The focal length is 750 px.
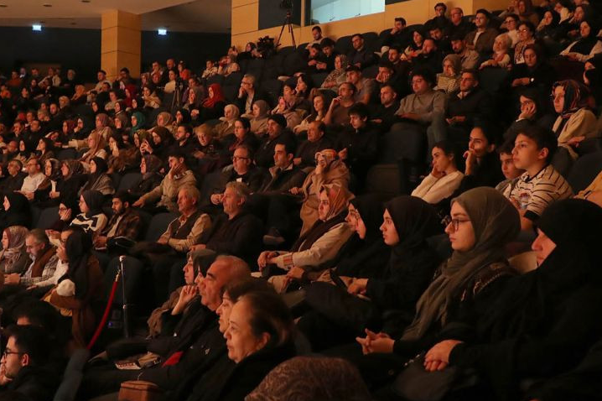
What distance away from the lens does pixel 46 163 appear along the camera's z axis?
834 centimetres

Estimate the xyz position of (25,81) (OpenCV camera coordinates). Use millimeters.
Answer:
(-5259, -2263, 14260)

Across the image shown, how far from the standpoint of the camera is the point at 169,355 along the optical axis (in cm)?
307

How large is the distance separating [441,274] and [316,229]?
1487mm

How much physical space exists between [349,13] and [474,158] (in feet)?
22.6

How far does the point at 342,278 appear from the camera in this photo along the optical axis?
10.3ft

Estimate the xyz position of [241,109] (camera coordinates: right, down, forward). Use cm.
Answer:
(-71, -108, 891)

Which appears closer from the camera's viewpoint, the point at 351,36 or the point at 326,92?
the point at 326,92

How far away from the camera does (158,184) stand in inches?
266

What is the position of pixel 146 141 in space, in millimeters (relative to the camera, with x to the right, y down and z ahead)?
(-1557, -593, 7527)

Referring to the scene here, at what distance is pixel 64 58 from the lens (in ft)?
55.6

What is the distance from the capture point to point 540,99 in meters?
5.08

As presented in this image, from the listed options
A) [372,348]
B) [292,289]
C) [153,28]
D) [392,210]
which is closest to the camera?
[372,348]

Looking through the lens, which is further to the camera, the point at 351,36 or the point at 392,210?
the point at 351,36

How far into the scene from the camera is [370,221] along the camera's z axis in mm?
3251

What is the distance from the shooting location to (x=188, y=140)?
25.4 feet

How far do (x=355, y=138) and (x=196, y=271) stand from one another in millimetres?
2548

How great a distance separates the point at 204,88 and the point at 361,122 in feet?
14.1

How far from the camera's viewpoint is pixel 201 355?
254 cm

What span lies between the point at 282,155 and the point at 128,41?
914 centimetres

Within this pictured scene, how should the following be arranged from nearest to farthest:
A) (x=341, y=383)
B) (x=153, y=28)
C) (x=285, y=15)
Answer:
(x=341, y=383) < (x=285, y=15) < (x=153, y=28)

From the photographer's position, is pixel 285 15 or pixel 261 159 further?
pixel 285 15

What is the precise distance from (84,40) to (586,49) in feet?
43.4
